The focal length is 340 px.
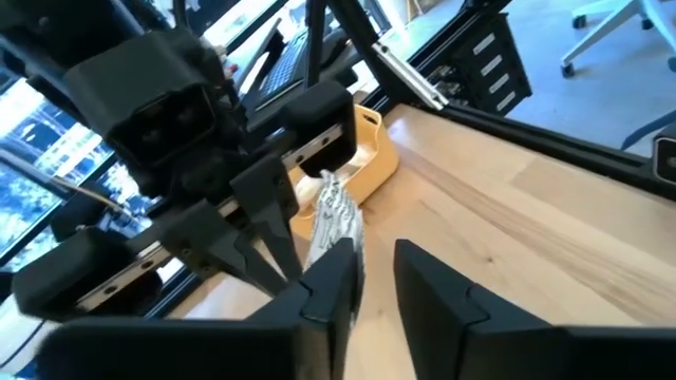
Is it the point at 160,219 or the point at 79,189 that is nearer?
the point at 160,219

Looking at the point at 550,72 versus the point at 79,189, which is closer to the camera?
the point at 550,72

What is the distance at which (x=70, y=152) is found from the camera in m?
2.72

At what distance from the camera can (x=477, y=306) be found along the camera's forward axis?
0.210 ft

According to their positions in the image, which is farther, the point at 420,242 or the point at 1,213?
the point at 1,213

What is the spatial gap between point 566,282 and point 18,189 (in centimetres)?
367.9

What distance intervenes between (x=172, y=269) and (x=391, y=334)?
0.52 meters

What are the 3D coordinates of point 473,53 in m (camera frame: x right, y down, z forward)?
(0.238, -0.252, 0.611)

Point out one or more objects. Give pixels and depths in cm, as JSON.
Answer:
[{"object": "packet", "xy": [336, 215], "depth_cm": 12.7}]

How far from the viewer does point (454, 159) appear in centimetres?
43.6

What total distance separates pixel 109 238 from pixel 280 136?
10.2cm

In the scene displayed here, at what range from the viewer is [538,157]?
362 mm

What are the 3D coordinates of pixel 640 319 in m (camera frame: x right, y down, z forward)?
(0.202, 0.085, 0.228)

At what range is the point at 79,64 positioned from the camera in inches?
5.70

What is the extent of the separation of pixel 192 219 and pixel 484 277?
0.26 meters

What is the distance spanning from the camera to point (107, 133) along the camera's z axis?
0.14 metres

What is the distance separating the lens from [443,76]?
0.62 meters

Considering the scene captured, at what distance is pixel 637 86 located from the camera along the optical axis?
122.9 centimetres
